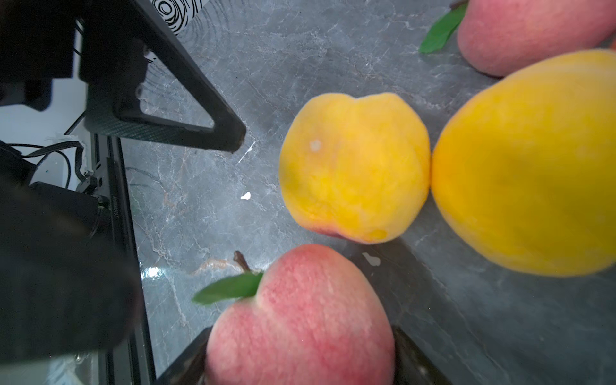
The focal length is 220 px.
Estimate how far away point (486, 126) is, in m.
0.074
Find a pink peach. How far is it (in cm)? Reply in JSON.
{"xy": [300, 317], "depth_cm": 7.0}
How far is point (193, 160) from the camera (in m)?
0.244
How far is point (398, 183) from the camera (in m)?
0.086
